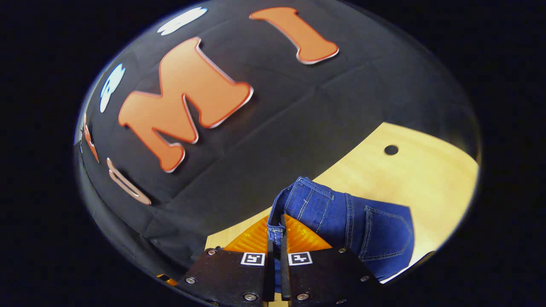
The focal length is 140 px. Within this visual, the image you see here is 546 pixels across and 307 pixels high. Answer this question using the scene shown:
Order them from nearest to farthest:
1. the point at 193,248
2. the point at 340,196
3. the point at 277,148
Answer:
the point at 340,196, the point at 277,148, the point at 193,248

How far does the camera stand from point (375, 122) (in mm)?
428

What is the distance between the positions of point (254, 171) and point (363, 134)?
1.441 feet

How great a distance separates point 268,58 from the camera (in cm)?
26.2

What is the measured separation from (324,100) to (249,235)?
404 millimetres

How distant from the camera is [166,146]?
298mm

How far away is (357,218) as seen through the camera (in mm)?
121

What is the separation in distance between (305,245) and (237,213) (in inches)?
19.31

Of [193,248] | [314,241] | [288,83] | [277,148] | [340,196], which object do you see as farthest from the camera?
[193,248]

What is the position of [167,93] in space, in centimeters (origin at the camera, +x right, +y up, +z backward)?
(-26.8, 18.4, -23.0)

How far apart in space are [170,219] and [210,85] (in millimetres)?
663

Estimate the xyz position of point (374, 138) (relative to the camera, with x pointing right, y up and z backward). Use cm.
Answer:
(39.1, 8.0, -42.0)

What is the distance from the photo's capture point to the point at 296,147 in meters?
0.405

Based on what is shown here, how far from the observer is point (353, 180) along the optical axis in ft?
1.198

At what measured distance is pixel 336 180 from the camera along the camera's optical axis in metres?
0.417

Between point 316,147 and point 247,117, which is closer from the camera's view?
point 247,117

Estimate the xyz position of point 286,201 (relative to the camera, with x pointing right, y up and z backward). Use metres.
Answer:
(0.016, -0.061, -0.156)

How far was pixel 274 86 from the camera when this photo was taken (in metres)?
0.305

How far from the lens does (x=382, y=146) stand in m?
0.365

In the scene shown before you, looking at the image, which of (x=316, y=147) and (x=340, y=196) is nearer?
(x=340, y=196)

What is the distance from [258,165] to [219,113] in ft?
0.659

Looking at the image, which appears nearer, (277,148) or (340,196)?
(340,196)

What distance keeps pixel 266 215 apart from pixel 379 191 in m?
0.419
